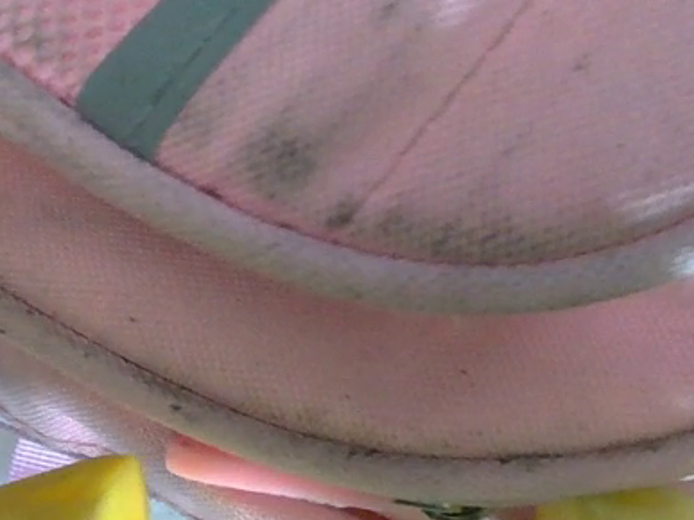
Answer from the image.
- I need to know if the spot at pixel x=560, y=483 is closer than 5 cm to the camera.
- no
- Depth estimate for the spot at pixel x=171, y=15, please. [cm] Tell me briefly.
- The estimated depth of the spot at pixel x=171, y=15 from the camera is 6.7 cm.
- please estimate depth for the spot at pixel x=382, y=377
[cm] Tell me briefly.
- Measured from the camera, the spot at pixel x=382, y=377 is 7.9 cm away.
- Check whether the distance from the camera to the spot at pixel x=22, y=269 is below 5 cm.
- no
